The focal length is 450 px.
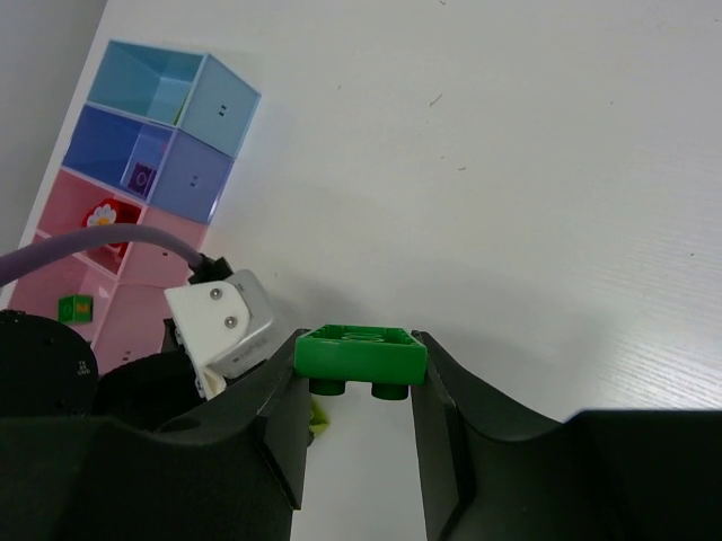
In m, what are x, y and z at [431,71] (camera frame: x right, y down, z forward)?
(0.054, -0.176, 0.380)

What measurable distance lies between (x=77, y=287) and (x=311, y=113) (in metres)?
0.352

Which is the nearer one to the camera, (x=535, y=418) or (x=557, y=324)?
(x=535, y=418)

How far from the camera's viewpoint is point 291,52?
1.490 feet

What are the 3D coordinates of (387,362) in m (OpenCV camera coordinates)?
(0.004, 0.021, 0.108)

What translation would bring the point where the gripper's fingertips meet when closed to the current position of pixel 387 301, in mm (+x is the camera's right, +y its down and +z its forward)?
(18, -1, 214)

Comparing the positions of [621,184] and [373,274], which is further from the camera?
[373,274]

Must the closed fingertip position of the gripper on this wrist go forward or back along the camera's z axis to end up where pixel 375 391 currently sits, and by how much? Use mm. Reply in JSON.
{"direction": "back", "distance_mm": 34}

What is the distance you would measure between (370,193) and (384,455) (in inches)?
8.51

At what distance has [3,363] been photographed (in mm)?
163

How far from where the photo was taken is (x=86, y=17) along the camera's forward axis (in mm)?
682

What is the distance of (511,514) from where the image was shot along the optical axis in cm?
5.5

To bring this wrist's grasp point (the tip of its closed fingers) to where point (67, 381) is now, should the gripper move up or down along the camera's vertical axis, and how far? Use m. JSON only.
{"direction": "down", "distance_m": 0.020}

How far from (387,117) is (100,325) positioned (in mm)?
319

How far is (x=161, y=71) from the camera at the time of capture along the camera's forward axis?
512 mm

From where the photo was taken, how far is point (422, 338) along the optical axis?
13.9 centimetres

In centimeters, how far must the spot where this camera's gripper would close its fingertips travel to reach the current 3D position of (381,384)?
3.7

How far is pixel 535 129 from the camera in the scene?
0.333 m

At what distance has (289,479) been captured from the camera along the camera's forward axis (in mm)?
94

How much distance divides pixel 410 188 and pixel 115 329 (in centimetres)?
30.1

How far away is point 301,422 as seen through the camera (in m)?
0.114

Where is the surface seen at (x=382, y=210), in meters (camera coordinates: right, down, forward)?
(0.012, -0.056, 0.378)

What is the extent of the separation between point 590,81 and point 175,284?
412 mm

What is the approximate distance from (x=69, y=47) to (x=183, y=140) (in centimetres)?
45.9

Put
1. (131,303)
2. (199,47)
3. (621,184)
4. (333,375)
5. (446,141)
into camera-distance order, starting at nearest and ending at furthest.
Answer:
(333,375) < (621,184) < (446,141) < (131,303) < (199,47)

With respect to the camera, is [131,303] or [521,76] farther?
[131,303]

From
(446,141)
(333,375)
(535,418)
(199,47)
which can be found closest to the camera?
(535,418)
